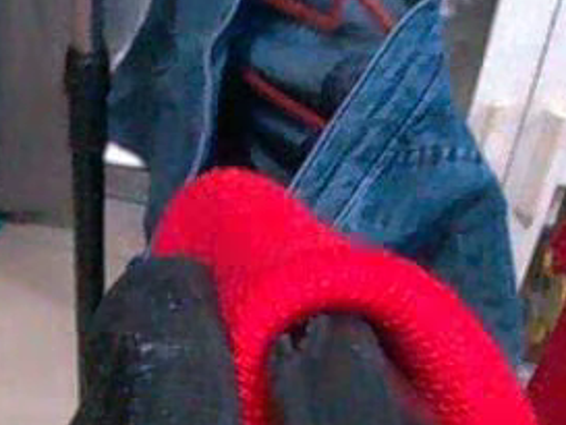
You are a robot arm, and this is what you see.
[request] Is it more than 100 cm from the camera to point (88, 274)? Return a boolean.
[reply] False
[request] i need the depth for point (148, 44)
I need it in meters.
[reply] 0.644 m.
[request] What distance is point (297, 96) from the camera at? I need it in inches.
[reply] 20.5 in.
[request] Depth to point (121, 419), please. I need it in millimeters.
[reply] 61 mm.
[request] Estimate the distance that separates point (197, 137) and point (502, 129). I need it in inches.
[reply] 25.5 in.
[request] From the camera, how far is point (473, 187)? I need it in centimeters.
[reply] 42.0 cm.
